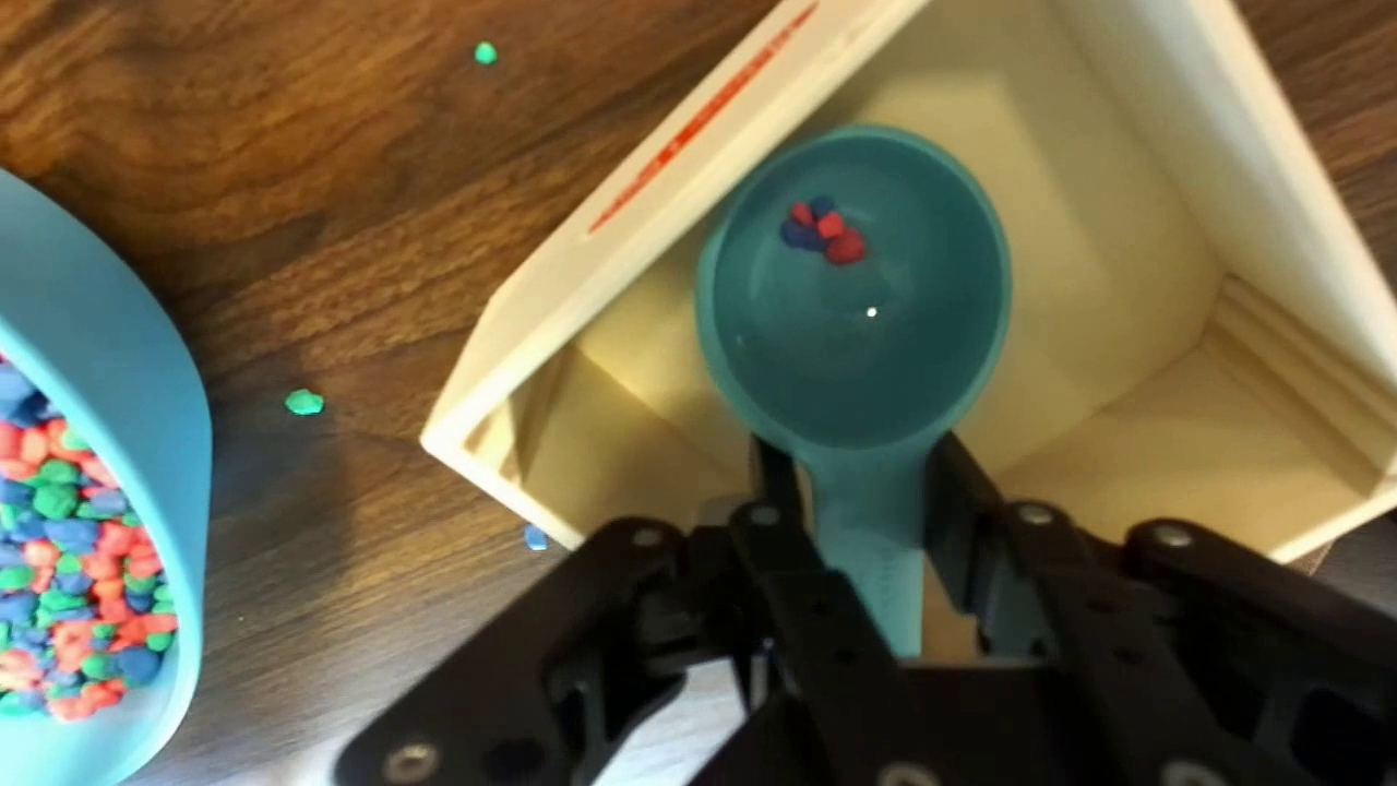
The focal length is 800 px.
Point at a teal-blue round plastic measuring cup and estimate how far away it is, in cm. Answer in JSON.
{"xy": [851, 350], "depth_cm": 16.7}
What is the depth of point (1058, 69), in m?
0.160
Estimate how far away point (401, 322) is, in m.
0.192
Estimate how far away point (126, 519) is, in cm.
16.5
